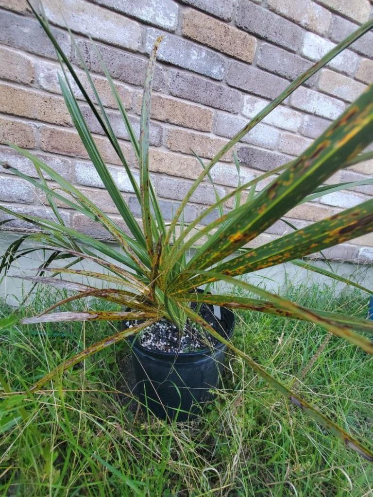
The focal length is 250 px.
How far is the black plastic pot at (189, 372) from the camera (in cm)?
60.3
